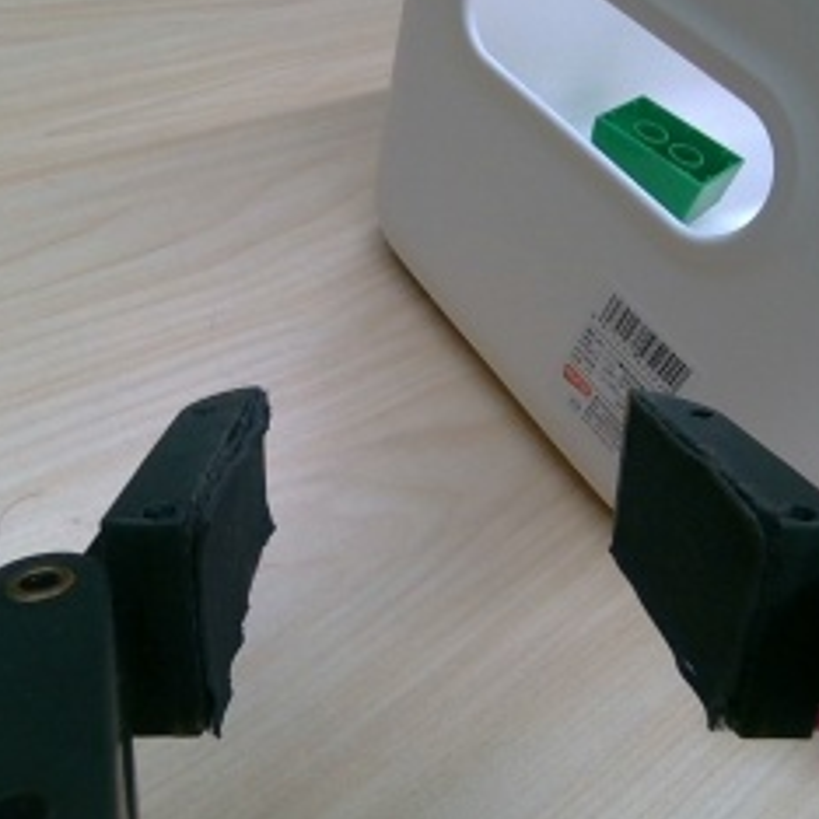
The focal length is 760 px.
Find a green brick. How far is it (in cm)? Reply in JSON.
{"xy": [666, 155], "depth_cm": 26.8}
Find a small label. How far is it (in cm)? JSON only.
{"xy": [621, 358], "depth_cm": 16.8}
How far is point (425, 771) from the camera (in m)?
0.160
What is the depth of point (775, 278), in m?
0.131
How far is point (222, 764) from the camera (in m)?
0.154
